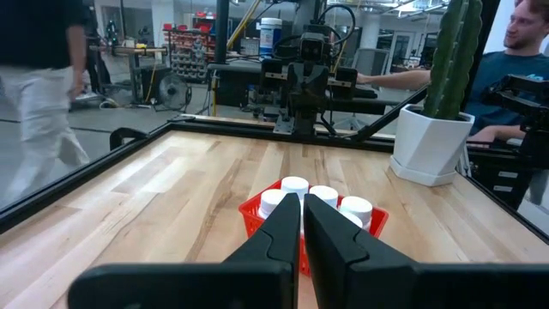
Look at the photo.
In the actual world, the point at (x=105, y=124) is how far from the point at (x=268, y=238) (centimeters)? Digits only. 323.7
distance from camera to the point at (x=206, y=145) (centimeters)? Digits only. 53.0
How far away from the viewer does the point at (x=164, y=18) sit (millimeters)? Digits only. 3442
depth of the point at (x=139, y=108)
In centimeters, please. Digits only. 328.2
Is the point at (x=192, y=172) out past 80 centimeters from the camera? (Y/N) N.
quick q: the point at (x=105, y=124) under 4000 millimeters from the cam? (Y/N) Y.
